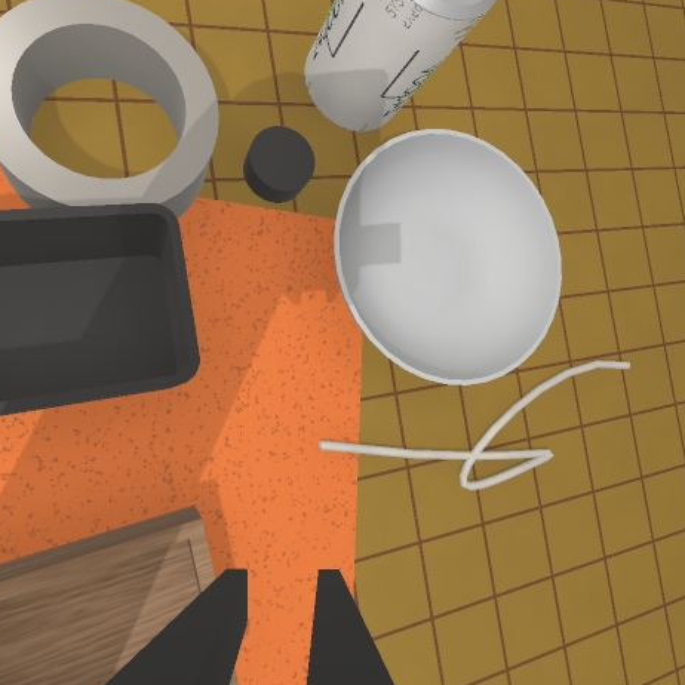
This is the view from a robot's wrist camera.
fingertip aim correction toward the roll of tape at (91, 49): 11.6 centimeters to the left / 19.4 centimeters up.
the can at (386, 48) side-to-side offset relative to the gripper: 3.4 centimeters to the right.
shift to point the fingers at the tray at (63, 617): 12.7 centimeters to the left / 9.2 centimeters down.
the bin at (24, 310) lateral position vs fingertips: 15.0 centimeters to the left.
in-plane offset from the gripper's centerline to the cylinder at (279, 163): 2.4 centimeters to the left / 14.7 centimeters up.
measured fingertip distance to the bowl at (447, 257): 30.1 centimeters.
TCP vertical move in camera frame for the bin at (24, 310): Up.
